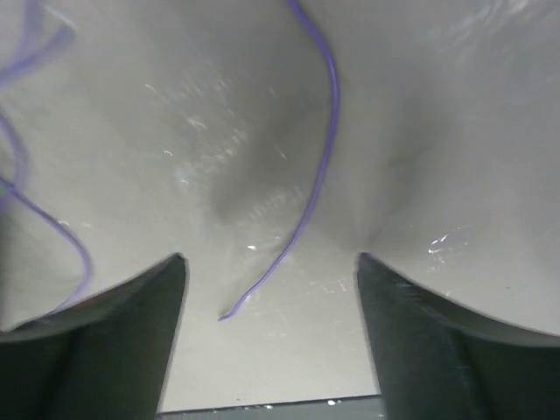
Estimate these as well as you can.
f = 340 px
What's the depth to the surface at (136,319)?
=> 0.094 m
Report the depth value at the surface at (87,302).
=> 0.090 m
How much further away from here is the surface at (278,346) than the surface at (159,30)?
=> 0.093 m
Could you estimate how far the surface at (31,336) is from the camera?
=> 0.062 m
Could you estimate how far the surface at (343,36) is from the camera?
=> 0.107 m
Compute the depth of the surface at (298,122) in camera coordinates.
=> 0.127 m
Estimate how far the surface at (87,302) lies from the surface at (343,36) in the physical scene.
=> 0.108 m
